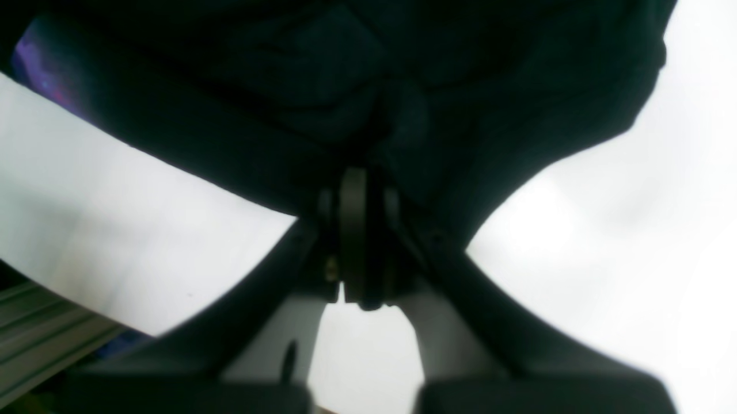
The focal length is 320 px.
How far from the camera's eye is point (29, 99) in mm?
183

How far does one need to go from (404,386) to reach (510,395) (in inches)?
6.62

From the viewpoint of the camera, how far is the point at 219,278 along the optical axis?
18.5cm

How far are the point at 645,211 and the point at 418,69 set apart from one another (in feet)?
0.438

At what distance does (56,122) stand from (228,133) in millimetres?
120

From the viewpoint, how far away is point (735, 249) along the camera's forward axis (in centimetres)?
15.5

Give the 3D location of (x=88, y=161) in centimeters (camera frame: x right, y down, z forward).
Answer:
(-16.5, -2.7, 18.4)

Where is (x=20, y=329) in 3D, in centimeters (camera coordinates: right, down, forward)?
(-28.3, 9.9, 25.0)

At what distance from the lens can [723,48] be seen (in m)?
0.144

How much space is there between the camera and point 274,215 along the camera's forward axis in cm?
17.6

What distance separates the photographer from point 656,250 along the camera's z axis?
15.9 centimetres

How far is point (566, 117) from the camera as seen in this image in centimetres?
14.6

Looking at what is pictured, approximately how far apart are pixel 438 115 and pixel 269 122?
82mm

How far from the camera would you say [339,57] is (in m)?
0.148

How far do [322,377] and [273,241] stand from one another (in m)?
0.086

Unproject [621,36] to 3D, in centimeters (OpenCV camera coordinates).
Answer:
(11.4, -7.7, 14.0)

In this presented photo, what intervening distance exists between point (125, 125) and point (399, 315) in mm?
173

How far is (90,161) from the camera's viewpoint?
0.184 meters
